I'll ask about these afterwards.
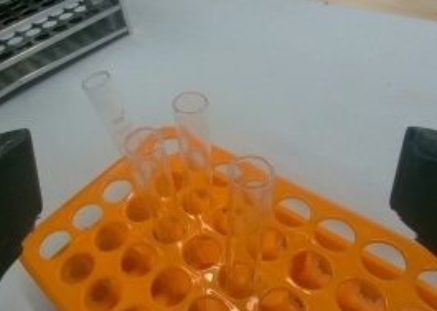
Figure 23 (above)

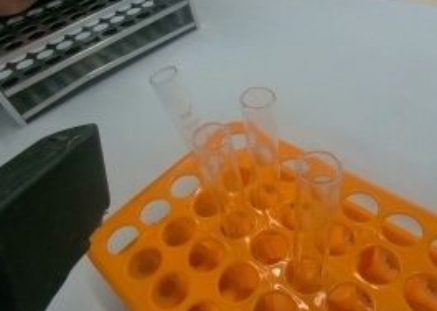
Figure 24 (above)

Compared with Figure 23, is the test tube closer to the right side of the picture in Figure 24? Yes.
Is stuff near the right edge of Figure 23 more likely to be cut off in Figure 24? Yes.
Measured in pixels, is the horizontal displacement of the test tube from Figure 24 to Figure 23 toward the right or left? Left.
